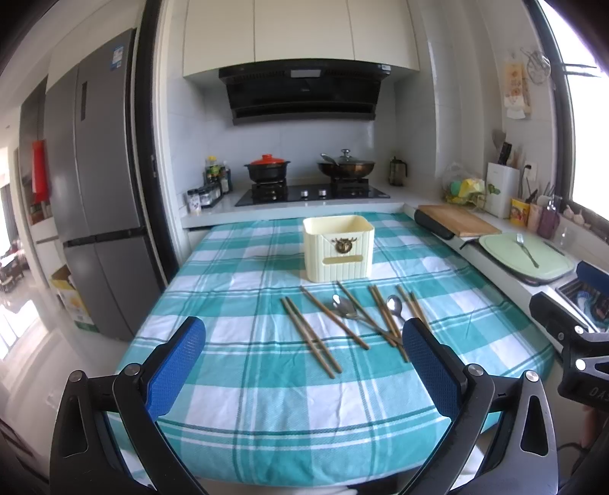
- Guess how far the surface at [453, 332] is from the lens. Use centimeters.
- The depth is 36.6 centimeters.
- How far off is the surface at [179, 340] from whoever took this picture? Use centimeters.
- The surface at [179, 340] sits about 8.6 centimeters away.
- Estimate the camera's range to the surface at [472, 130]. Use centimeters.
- Approximately 83.8 centimeters.
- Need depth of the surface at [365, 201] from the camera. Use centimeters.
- I'd estimate 102.1 centimeters.
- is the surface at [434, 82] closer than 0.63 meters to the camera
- no
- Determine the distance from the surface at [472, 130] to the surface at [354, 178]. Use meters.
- Looks like 0.710 meters.
